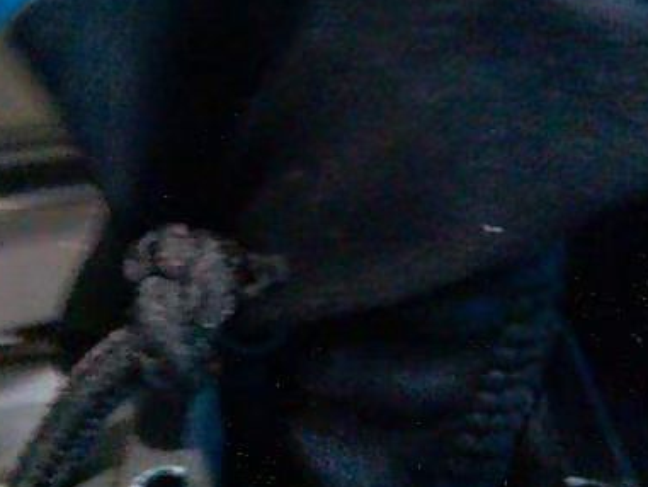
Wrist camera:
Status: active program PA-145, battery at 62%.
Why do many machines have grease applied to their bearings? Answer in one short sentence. Grease reduces friction and wear between the moving parts.
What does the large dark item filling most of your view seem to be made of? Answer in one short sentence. It seems to be made of dark fabric.
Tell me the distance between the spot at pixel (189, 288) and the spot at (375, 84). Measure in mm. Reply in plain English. Straight-line distance, the spot at pixel (189, 288) to the spot at (375, 84): 26 mm.
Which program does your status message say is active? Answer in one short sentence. The active program is PA-145.
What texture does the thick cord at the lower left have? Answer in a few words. Rough and woven-looking
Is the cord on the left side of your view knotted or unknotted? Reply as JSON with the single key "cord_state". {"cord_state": "knotted"}
